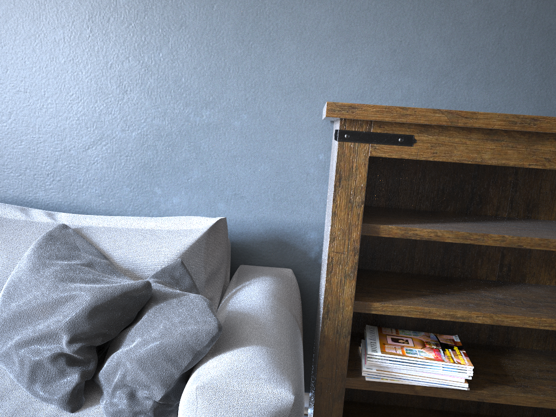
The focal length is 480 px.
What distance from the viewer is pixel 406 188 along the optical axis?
66.1 inches

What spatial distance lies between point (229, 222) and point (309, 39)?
0.70 meters

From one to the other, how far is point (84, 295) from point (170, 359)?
0.87 feet

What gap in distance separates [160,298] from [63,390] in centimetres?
30

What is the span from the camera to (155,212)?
181 cm

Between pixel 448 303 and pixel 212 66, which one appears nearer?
pixel 448 303

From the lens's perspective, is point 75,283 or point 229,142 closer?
point 75,283

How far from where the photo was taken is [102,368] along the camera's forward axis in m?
1.17

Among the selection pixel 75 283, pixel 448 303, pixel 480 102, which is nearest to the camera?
pixel 75 283

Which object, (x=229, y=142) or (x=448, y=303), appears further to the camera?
(x=229, y=142)

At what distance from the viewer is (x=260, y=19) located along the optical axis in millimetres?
1657

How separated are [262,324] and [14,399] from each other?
62 cm

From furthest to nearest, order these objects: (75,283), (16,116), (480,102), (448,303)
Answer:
(16,116)
(480,102)
(448,303)
(75,283)

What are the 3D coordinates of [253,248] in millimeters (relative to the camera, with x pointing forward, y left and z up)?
(1805, 93, -121)

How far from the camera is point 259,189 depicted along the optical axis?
69.4 inches

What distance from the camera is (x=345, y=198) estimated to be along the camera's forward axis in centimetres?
132

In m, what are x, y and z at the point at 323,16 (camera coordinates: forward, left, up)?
(1.64, -0.16, 0.68)

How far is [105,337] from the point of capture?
1.17 meters

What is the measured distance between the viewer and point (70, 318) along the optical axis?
1119 mm

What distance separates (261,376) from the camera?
988mm

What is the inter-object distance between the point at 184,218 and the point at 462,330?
1077 millimetres

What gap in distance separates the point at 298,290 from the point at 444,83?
872 mm

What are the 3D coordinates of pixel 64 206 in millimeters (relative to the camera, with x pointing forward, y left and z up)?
(1828, 809, 38)
